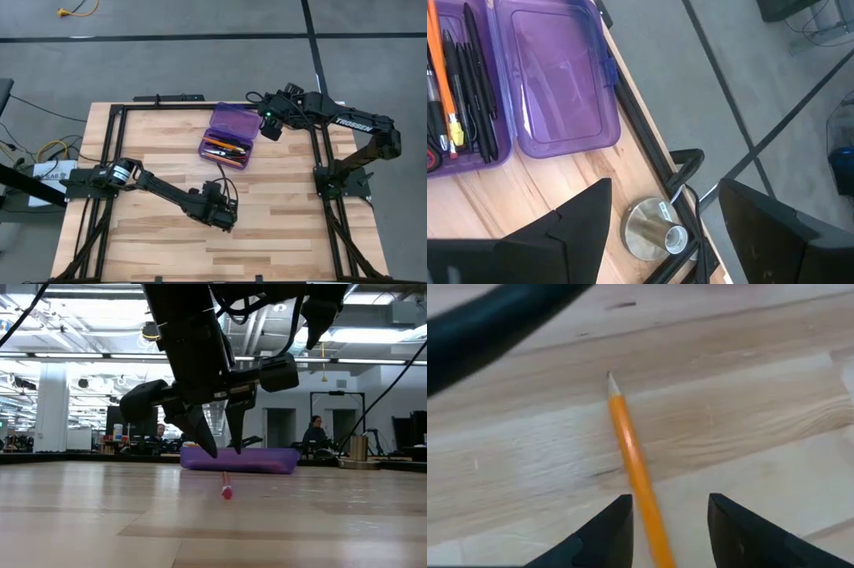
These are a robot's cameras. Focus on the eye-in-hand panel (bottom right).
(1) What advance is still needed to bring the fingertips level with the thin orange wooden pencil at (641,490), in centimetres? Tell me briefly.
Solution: Roughly 2.7 cm.
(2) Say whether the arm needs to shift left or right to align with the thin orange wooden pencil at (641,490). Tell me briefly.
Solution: Confirmed: left.
